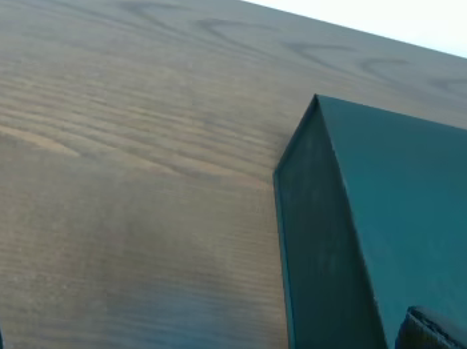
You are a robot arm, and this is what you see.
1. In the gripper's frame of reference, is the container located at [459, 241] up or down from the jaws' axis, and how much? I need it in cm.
The gripper should go 5.2 centimetres down.
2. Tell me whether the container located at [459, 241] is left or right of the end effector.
My answer: right.
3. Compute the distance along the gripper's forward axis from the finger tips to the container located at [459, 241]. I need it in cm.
Estimated 10.7 centimetres.
